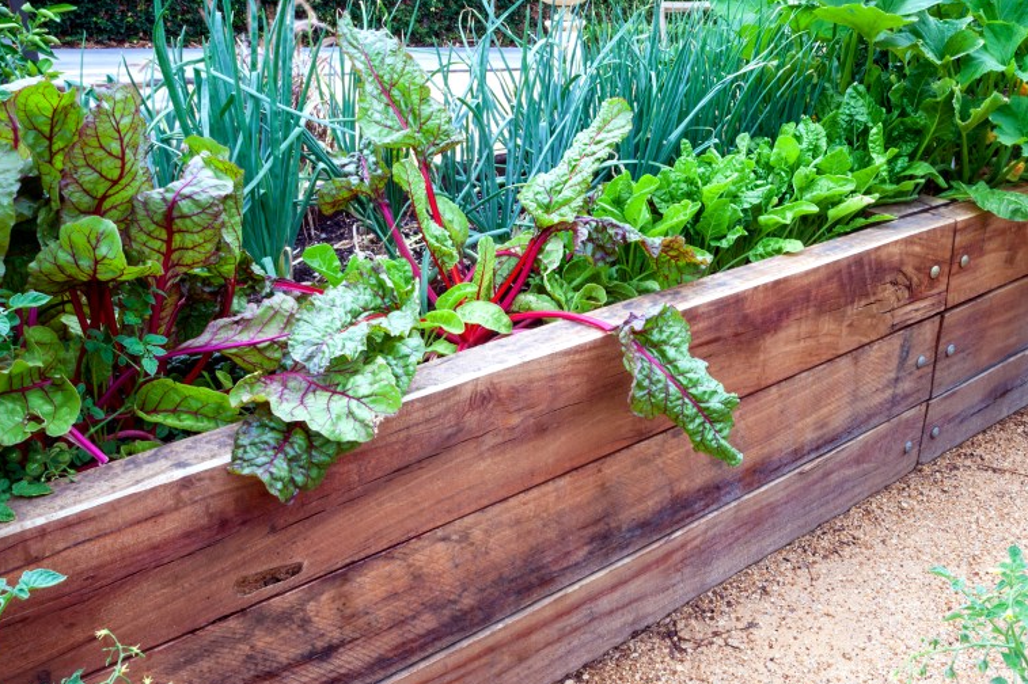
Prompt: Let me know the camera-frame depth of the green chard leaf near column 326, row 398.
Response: 1.080 m

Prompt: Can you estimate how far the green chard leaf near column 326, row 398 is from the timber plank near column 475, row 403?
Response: 0.227 m

